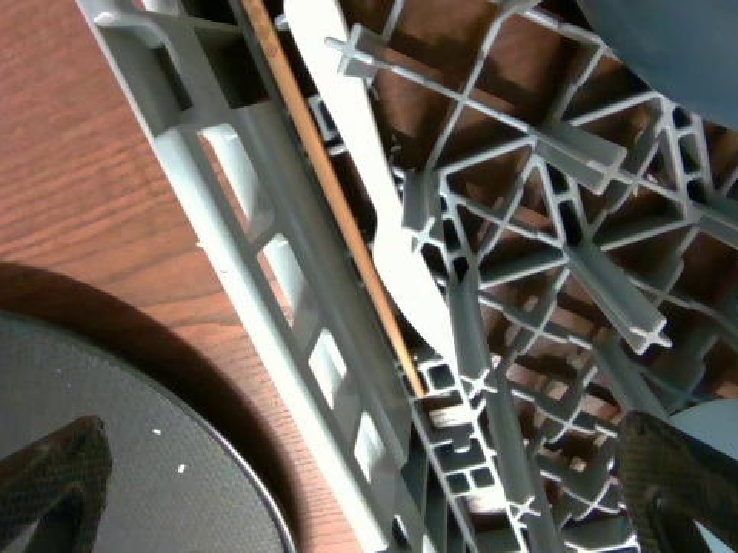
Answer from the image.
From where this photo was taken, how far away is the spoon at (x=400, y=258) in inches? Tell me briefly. I'd say 8.4 inches.
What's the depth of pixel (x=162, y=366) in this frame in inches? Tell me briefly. Depth: 11.2 inches.
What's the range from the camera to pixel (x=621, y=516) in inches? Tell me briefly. I'd say 10.9 inches.
